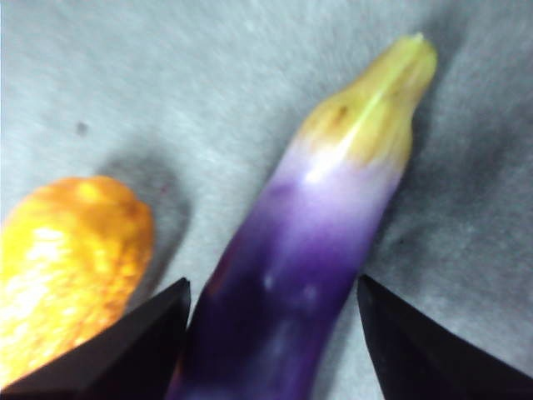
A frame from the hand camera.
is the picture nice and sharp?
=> no, it's rather soft and blurry
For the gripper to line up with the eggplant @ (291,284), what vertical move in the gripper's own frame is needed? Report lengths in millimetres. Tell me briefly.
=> Jog 18 mm up.
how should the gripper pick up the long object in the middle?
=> gently, across its narrow width
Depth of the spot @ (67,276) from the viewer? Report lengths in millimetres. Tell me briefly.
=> Around 120 mm.
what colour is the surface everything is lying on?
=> the surface is grey.
